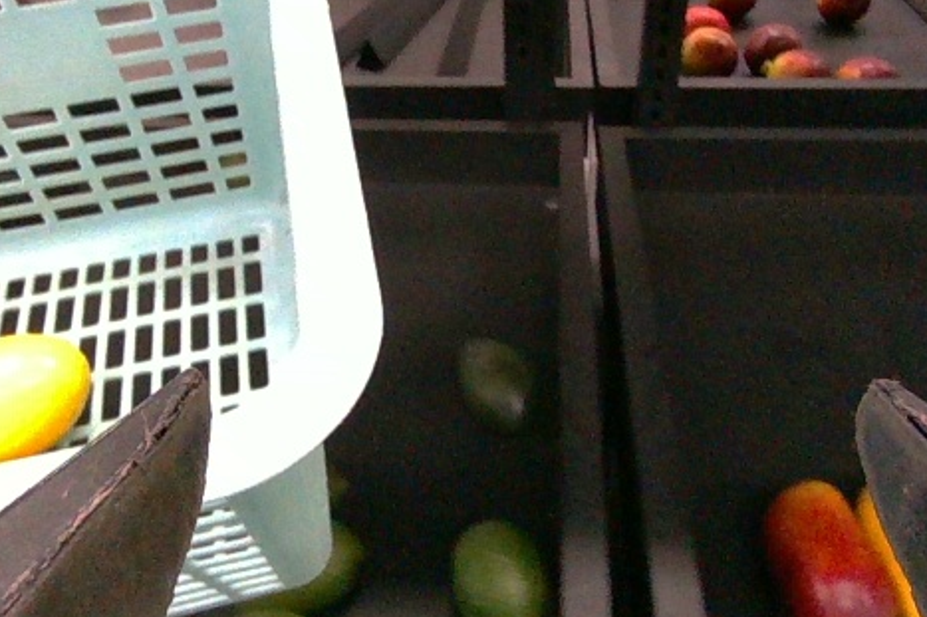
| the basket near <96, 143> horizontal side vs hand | Left |
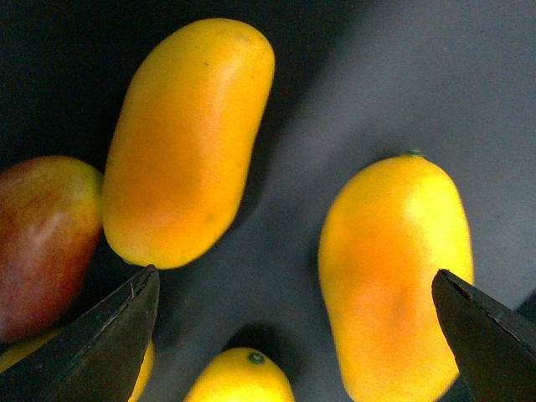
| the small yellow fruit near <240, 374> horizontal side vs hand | Left |
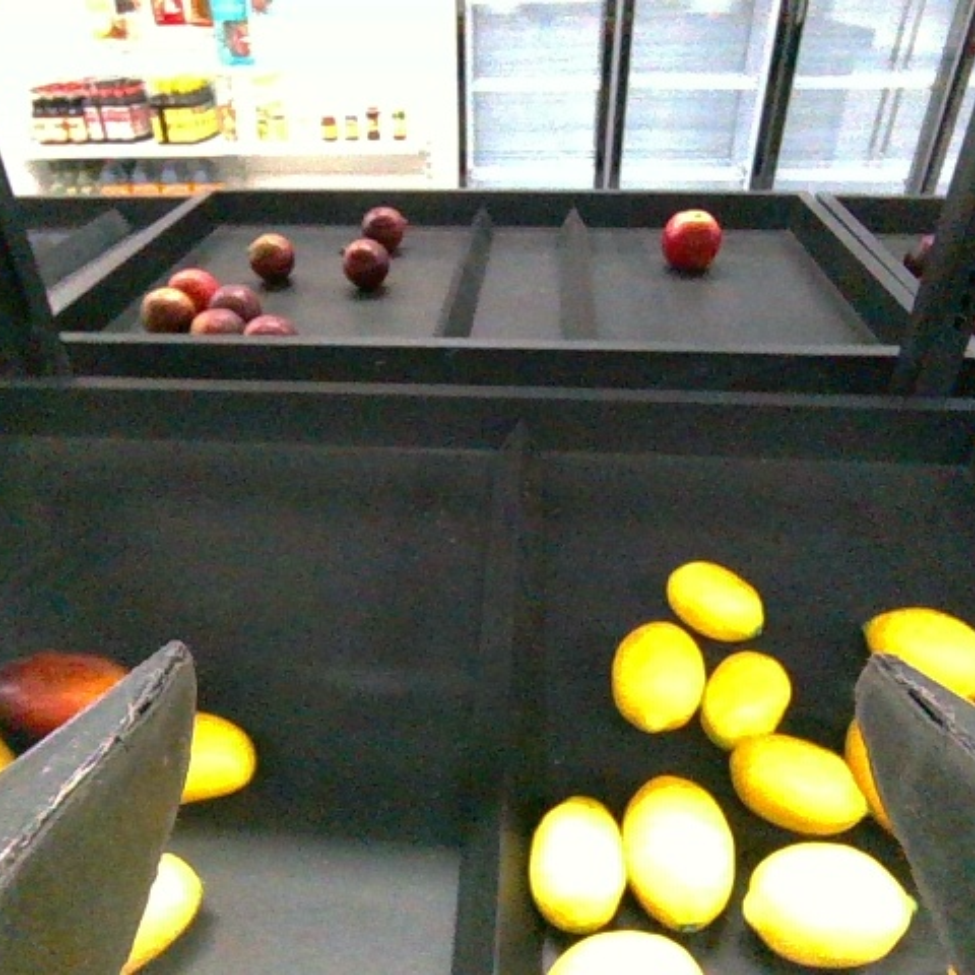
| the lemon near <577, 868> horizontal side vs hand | Right |
